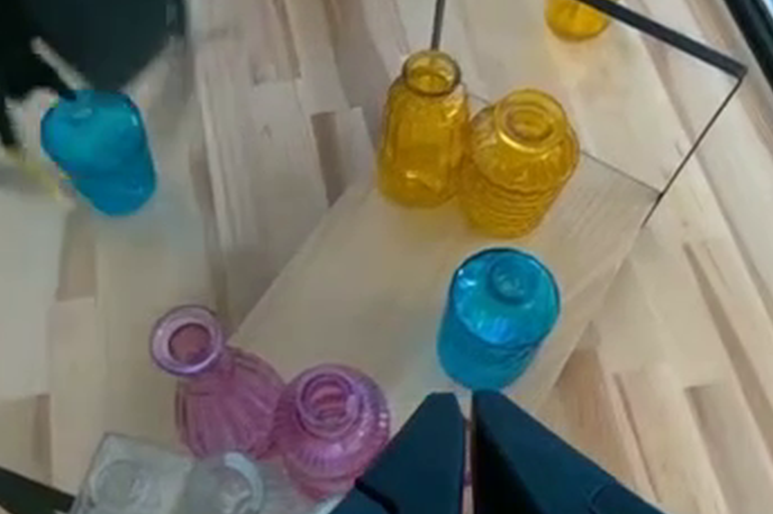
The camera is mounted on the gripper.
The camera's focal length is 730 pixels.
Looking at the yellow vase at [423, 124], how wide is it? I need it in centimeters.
About 5.2 centimeters.
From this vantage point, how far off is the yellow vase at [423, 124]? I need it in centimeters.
About 46.1 centimeters.
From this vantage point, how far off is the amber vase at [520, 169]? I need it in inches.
About 17.7 inches.
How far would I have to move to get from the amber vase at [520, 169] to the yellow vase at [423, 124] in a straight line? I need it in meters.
About 0.067 meters.
